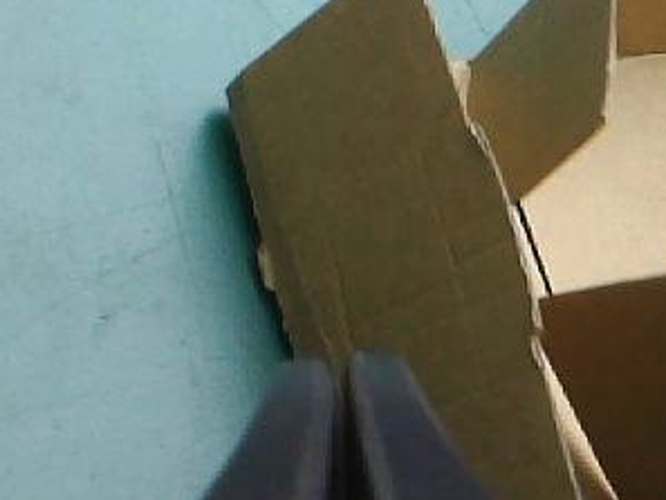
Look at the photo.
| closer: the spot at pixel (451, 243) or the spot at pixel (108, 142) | spot at pixel (451, 243) |
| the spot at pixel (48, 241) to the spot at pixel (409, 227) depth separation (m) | 0.050 |
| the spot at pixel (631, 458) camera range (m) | 0.370 |
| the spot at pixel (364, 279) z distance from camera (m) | 0.328 |
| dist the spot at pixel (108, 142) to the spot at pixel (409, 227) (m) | 0.126 |
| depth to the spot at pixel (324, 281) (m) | 0.344 |
